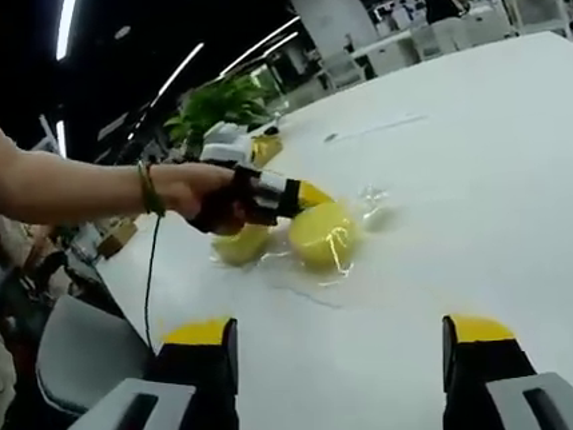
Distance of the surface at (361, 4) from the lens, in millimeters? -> Roughly 4105 millimeters.
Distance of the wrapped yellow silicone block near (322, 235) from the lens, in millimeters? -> Roughly 301 millimeters.
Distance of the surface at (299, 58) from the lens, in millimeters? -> Roughly 4898 millimeters.
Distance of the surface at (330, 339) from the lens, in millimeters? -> Roughly 232 millimeters.
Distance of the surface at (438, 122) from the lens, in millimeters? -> Roughly 429 millimeters.
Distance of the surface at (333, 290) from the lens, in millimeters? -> Roughly 279 millimeters.
